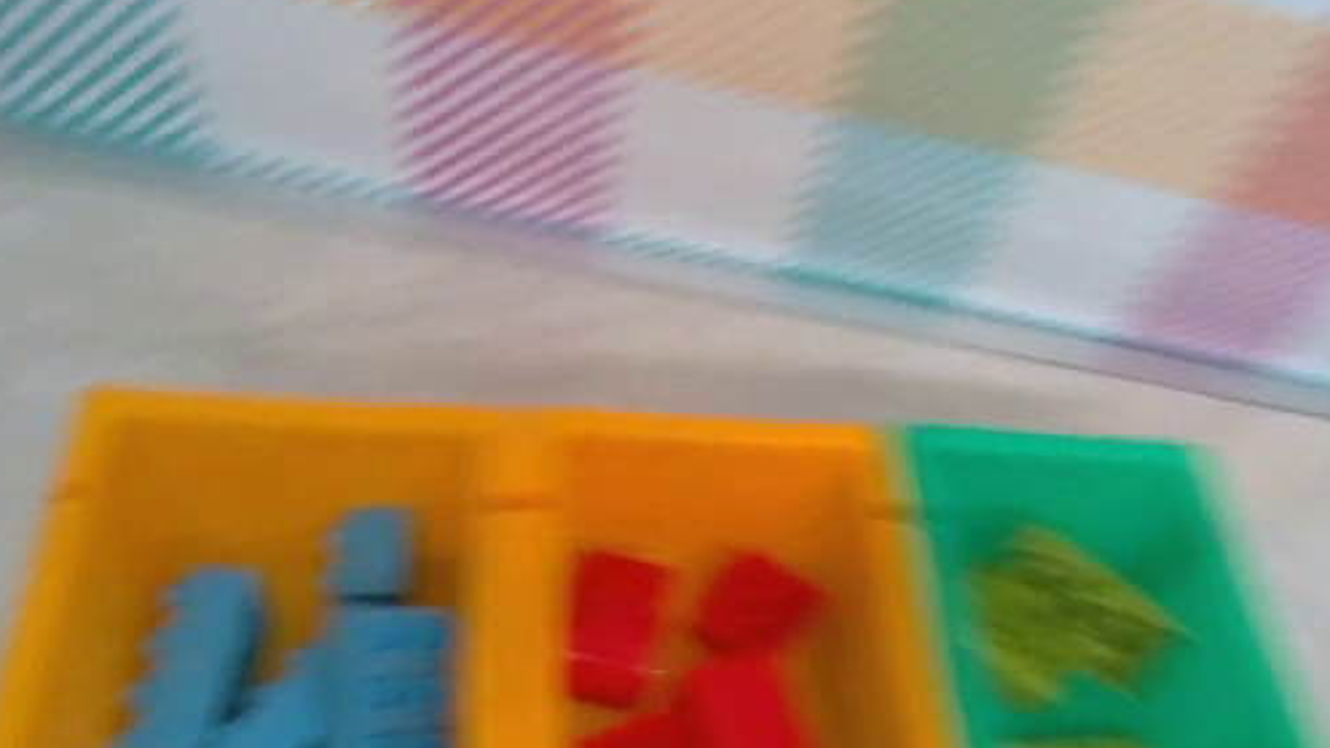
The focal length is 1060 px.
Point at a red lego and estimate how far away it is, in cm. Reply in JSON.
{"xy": [760, 604], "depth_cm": 36.6}
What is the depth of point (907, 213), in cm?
47.9
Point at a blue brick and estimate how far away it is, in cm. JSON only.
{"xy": [205, 644], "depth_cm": 30.6}
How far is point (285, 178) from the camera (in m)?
0.465
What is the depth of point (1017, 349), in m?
0.521
